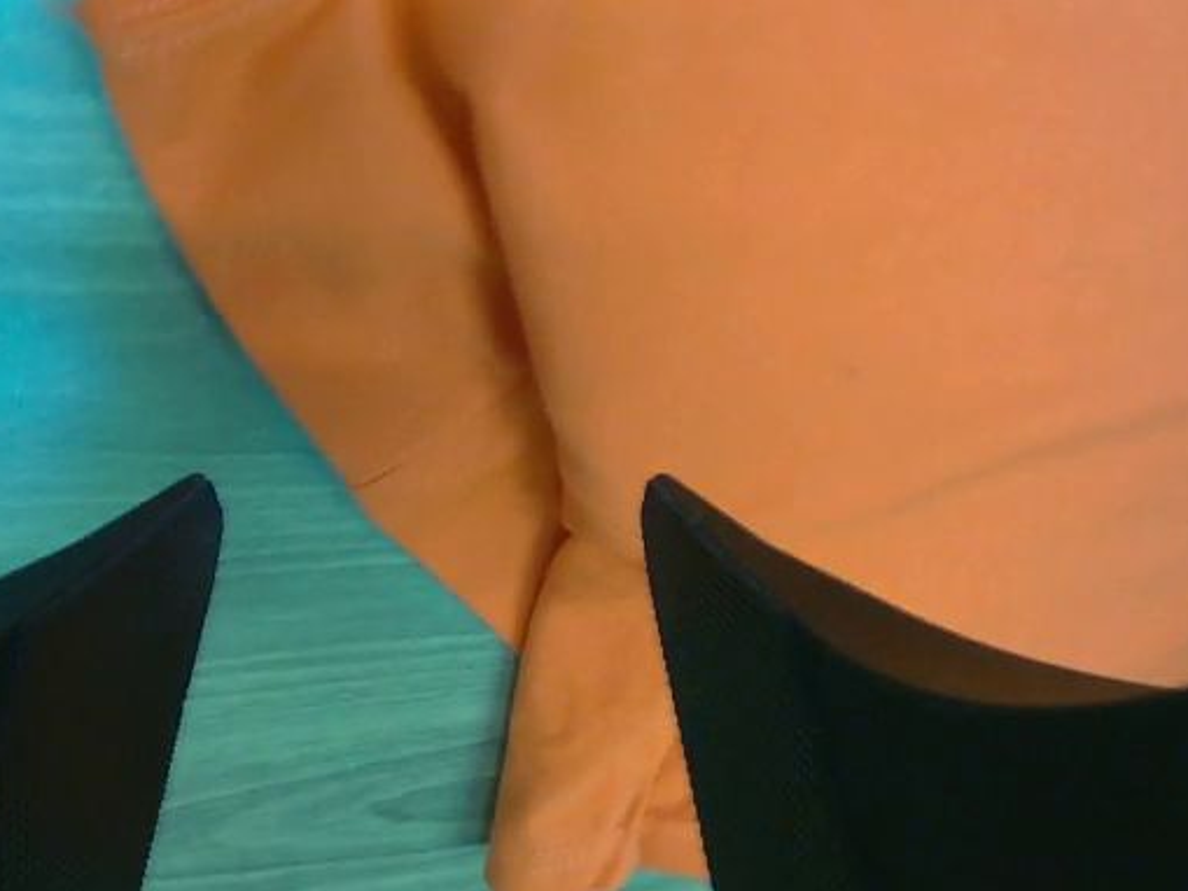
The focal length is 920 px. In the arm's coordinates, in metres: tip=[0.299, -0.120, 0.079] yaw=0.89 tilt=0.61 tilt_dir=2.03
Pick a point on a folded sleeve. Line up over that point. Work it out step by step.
Folded sleeve: pixel (610, 747)
Going straight down, the gripper lands at: (356, 378)
Gap right in the image ≈ 0.064 m
Gap up in the image ≈ -0.109 m
Image right, in the arm's axes = (cos(yaw), sin(yaw)) = (cos(0.89), sin(0.89)) = (0.629, 0.777)
Image up, in the arm's axes = (-sin(yaw), cos(yaw)) = (-0.777, 0.629)
Move = gap right * image right + gap up * image up = 0.064 * (0.629, 0.777) + (-0.109) * (-0.777, 0.629) = (0.125, -0.019) m
Target = tip + move = (0.299, -0.120) + (0.125, -0.019) = (0.424, -0.139) m
Length of the move = sqrt(0.125^2 + (-0.019)^2) = 0.126 m
Lined up already (within 0.02 m)? 0.126 >= 0.02, so no
